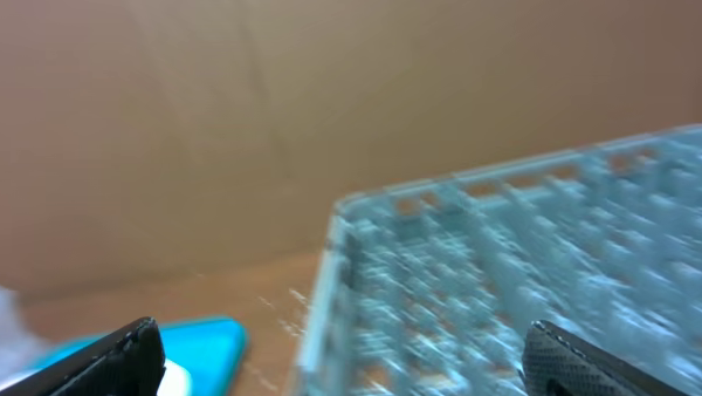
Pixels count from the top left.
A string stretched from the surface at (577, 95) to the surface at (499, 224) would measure 22 centimetres.
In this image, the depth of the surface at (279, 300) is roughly 53 centimetres.
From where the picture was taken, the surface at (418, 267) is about 50 centimetres away.
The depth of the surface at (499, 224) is 52 centimetres.
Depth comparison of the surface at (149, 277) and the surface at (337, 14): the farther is the surface at (149, 277).
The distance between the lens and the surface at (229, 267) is 67 centimetres.
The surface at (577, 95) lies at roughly 55 centimetres from the camera.
